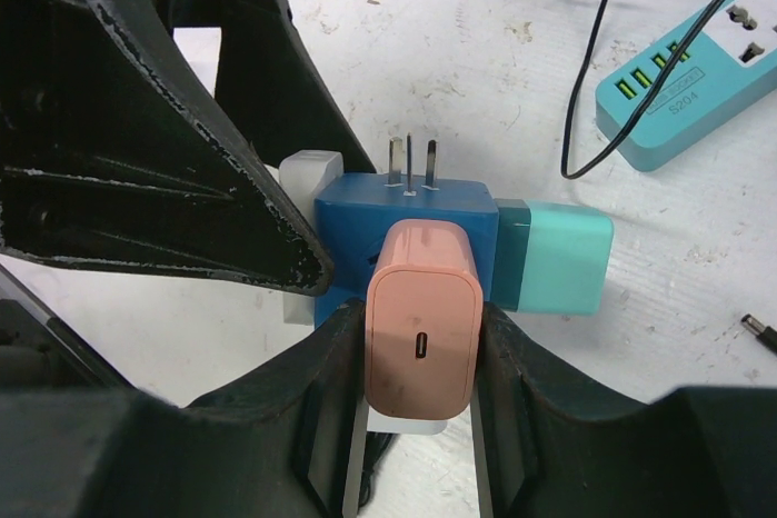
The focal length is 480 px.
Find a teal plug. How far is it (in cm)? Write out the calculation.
Location: (555, 237)
Opposite edges: (548, 312), (555, 204)
Size in pixels = √((555 - 548)² + (312 - 204)²) = 108 px
Physical size ≈ 4.1 cm
Depth = focal length × physical size / size in pixels = 480 × 4.1 / 108 = 18.2 cm
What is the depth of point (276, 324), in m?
0.334
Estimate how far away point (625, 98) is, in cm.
25.0
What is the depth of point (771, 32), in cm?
23.1
